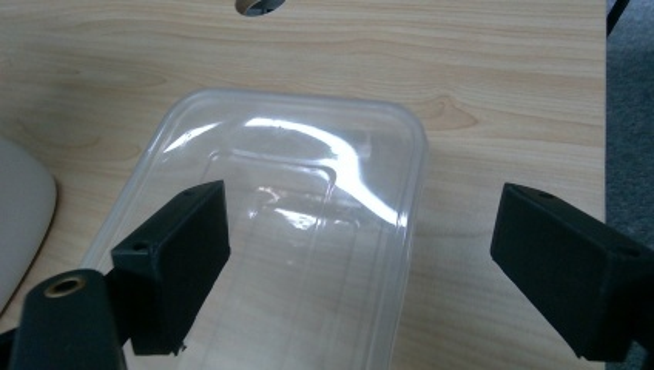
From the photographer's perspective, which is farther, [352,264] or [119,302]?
[352,264]

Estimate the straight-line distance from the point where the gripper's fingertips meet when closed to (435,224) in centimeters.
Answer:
7.4

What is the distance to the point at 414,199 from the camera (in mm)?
177

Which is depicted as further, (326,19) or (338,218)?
(326,19)

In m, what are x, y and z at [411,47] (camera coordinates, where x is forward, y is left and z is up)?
(0.227, -0.057, 0.093)

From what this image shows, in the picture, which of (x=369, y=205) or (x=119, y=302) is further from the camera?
(x=369, y=205)

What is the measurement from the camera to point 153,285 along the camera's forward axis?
2.46 inches

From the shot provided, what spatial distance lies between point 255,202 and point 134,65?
18.7 centimetres

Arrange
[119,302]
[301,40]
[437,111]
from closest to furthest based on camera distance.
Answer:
[119,302] → [437,111] → [301,40]

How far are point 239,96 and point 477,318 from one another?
0.655 ft

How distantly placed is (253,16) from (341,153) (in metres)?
0.165

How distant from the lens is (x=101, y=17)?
0.331m

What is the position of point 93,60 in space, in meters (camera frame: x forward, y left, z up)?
(0.300, 0.210, 0.112)

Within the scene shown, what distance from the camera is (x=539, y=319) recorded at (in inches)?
5.53

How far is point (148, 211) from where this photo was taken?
210 mm

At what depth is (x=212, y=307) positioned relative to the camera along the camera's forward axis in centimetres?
17.3

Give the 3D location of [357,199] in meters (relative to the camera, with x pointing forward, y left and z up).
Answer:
(0.183, -0.017, -0.008)

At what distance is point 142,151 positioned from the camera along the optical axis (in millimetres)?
235

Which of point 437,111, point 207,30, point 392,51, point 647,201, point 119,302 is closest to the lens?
point 119,302

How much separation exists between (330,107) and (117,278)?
0.571 ft

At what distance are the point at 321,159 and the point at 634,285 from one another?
15.5 cm

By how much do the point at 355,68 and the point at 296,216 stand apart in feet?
0.367

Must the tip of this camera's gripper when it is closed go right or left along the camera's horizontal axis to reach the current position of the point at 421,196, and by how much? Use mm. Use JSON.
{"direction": "right", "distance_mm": 41}

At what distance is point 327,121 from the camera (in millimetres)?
213

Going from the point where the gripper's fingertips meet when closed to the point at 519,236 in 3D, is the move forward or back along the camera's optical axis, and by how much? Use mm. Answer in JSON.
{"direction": "back", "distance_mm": 28}

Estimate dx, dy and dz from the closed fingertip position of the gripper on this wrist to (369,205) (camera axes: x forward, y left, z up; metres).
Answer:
(0.068, -0.014, -0.005)

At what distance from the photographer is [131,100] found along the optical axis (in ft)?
0.861
